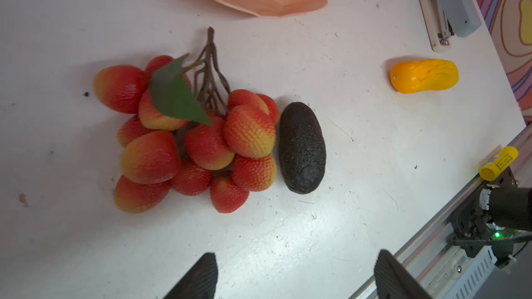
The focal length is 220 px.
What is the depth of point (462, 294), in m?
0.334
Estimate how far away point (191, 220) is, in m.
0.212
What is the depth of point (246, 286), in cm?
22.2
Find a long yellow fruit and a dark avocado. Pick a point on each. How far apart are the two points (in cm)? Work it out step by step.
Long yellow fruit: at (434, 74), depth ≈ 32.7 cm
Dark avocado: at (301, 139), depth ≈ 22.1 cm
Offset across the image ≈ 22.2 cm
Depth offset = 32.7 - 22.1 = 10.6 cm
Straight-line distance = √(offset across the image² + depth offset²) = √(22.2² + 10.6²) = 24.6 cm
